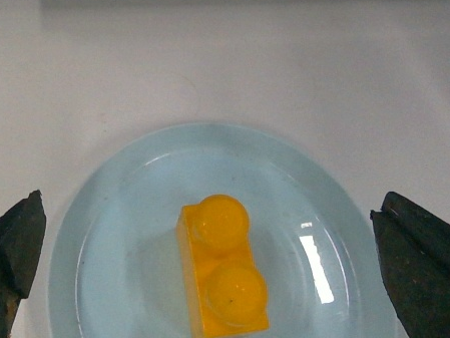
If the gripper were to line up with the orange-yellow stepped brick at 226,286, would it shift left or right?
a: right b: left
a: right

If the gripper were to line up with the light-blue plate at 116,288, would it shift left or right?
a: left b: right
a: left

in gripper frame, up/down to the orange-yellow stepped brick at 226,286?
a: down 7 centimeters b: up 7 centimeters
a: down 7 centimeters

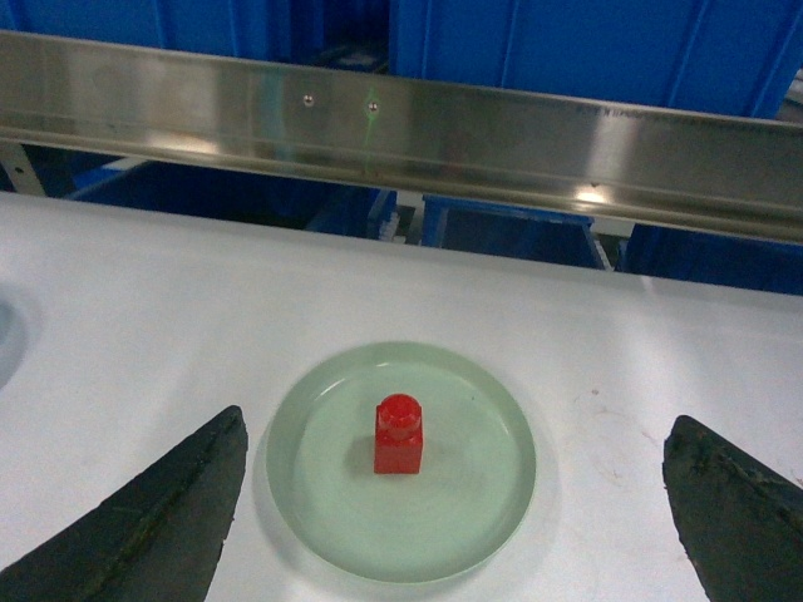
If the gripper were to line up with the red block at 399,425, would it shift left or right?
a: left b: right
a: left

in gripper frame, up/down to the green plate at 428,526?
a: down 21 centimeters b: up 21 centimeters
a: down 21 centimeters

